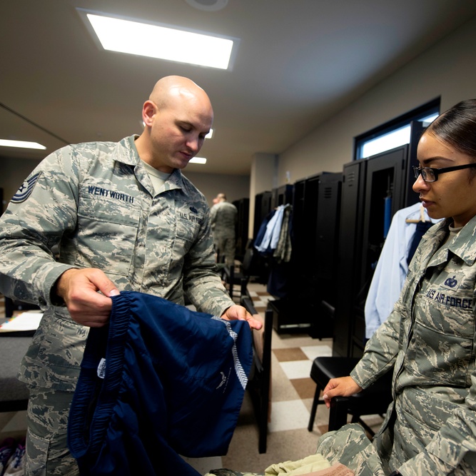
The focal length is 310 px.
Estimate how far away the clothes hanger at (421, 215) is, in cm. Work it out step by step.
Opposite edges: (406, 223), (424, 207)
Actual size ≈ 14.1 cm
Size in pixels = √((424 - 406)² + (223 - 207)²) = 24 px
Distance from the camera = focal length · actual size / size in pixels = 310 · 14.1 / 24 = 182.1 cm
